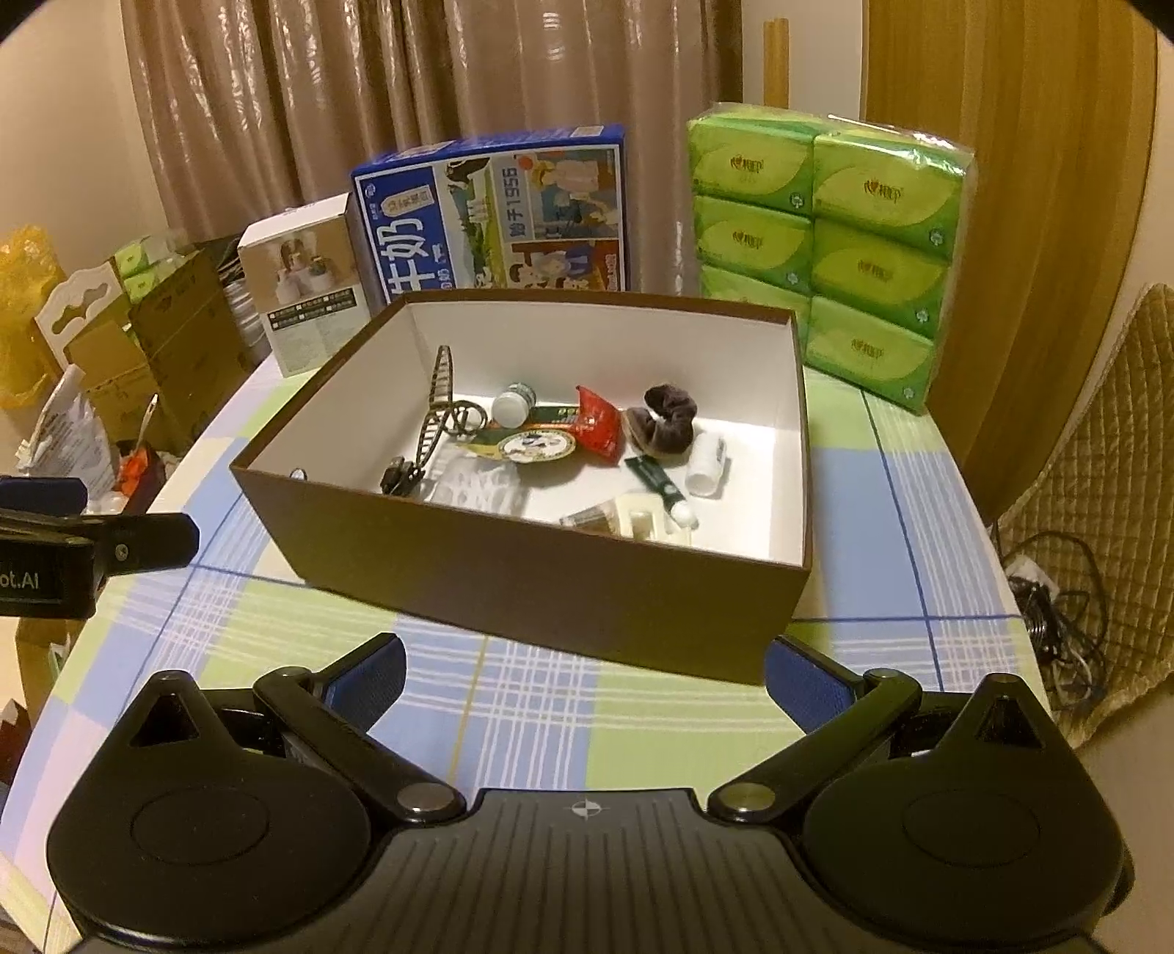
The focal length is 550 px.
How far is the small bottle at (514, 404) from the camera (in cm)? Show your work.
Actual size: about 4.3 cm
Edge pixels: (497, 423), (531, 388)
Size in the image = sqrt((531 - 497)^2 + (423 - 388)^2) = 49 px
Distance from the camera = focal length * actual size / size in the image = 550 * 4.3 / 49 = 48.3 cm
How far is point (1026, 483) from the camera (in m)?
0.770
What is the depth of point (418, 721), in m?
0.303
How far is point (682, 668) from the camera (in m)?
0.308
